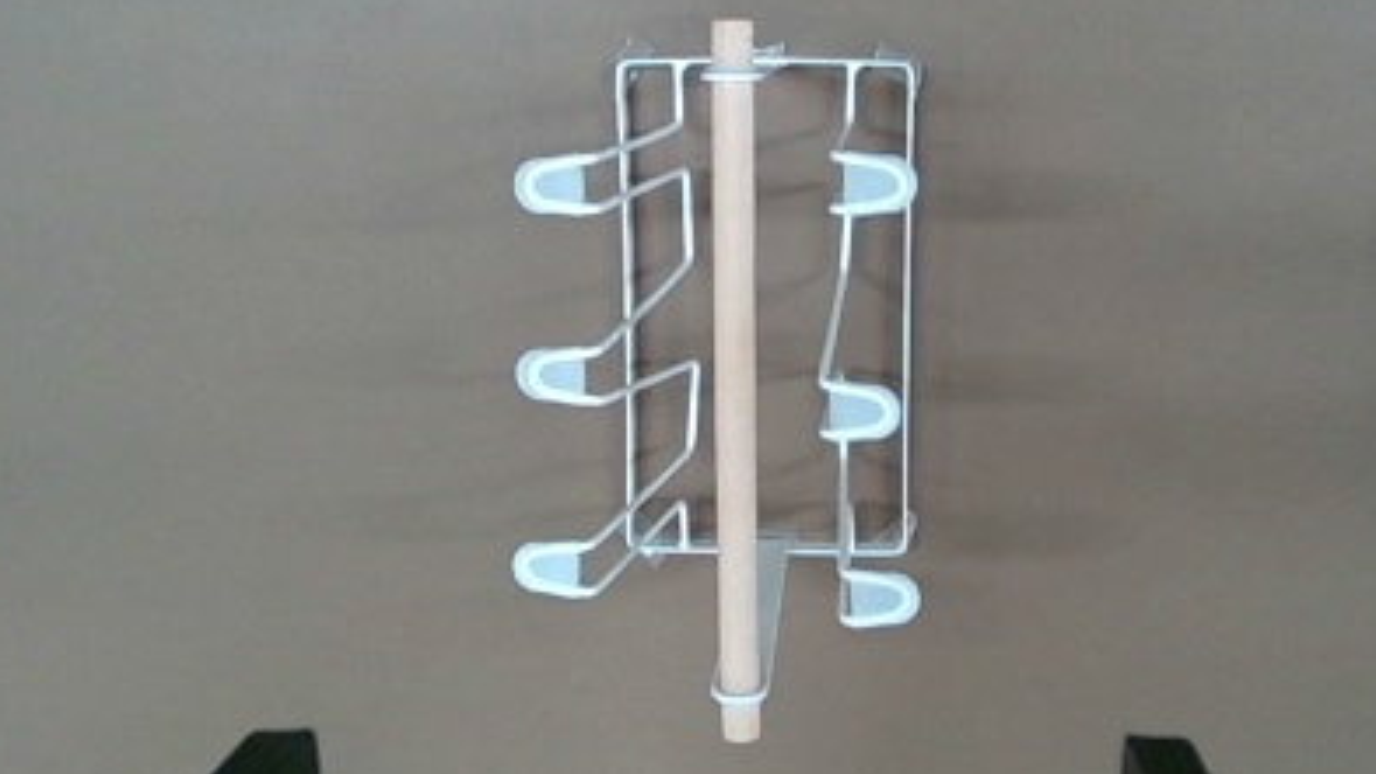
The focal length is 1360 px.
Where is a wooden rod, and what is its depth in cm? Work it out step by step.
Location: (726, 379)
Edges: (731, 19), (735, 744)
Size in pixels = √((735 − 731)² + (744 − 19)²) = 725 px
Physical size ≈ 24.9 cm
Distance = focal length × physical size / size in pixels = 1360 × 24.9 / 725 = 46.7 cm
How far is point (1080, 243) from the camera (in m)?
0.617
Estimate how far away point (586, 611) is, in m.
0.661
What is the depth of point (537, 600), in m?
0.661
